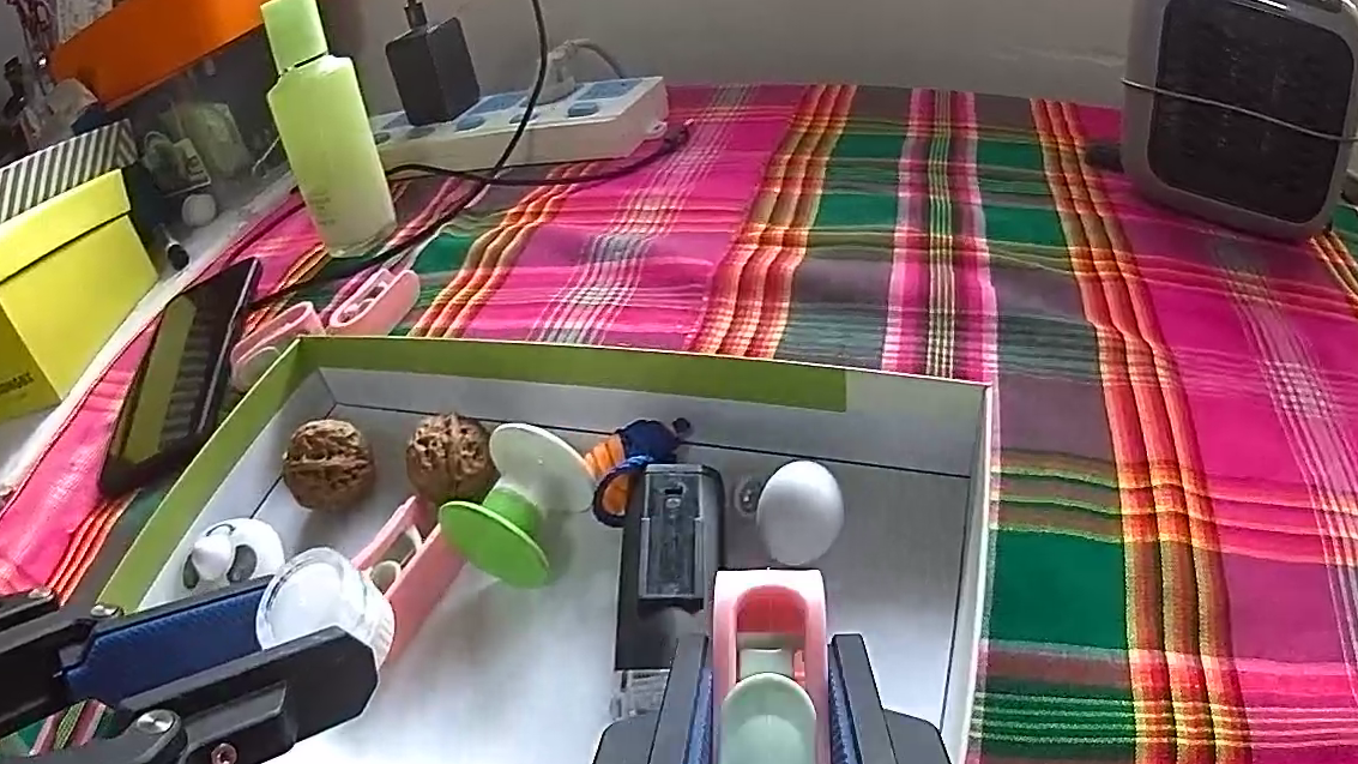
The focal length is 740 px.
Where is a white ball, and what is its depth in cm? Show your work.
Position in the image: (802, 505)
Endpoints: (783, 466), (819, 558)
Size in the image = √((819 - 783)² + (558 - 466)²) = 99 px
Actual size ≈ 2.4 cm
Distance = focal length × actual size / size in the image = 740 × 2.4 / 99 = 17.9 cm
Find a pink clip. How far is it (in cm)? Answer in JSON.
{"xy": [768, 608], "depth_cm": 12.1}
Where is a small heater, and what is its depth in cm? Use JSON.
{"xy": [1248, 55], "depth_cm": 22.8}
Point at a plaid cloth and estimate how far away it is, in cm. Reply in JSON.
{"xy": [1295, 619], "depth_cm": 16.0}
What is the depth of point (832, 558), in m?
0.189
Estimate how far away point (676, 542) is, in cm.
17.1
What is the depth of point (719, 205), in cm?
32.7
